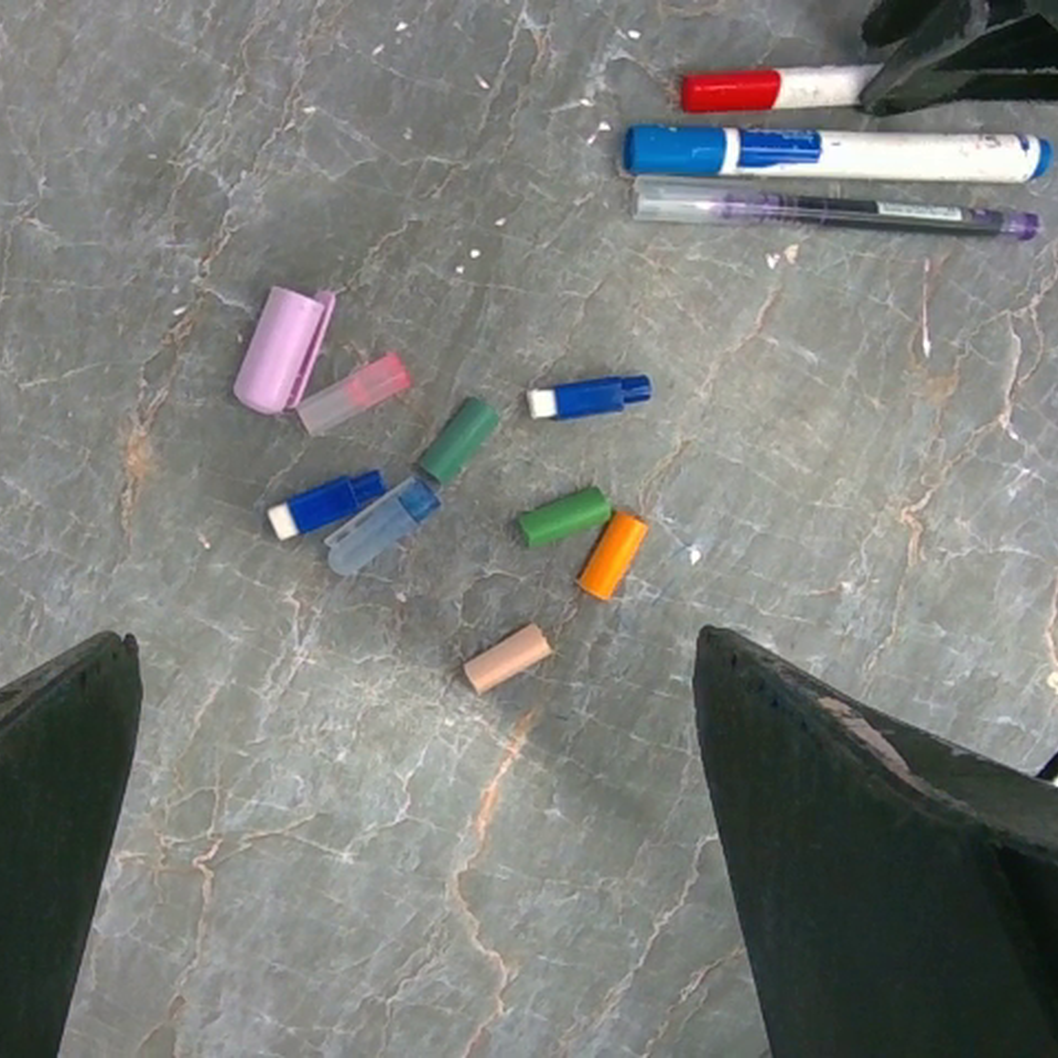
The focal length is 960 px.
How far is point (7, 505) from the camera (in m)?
0.329
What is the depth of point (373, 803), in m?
0.351
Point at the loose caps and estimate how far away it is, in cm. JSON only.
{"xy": [563, 516], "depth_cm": 33.0}
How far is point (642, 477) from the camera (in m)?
0.339
